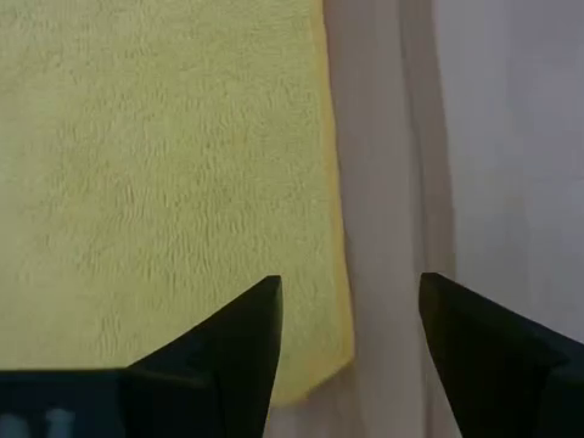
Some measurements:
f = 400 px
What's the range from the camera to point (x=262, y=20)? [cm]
17.5 centimeters
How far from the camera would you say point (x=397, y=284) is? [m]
0.159 meters
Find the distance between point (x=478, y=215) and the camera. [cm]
15.9 centimeters
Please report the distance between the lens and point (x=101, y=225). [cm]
17.0 centimeters
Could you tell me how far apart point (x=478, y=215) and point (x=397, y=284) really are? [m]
0.044 meters
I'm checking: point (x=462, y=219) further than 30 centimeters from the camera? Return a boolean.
false
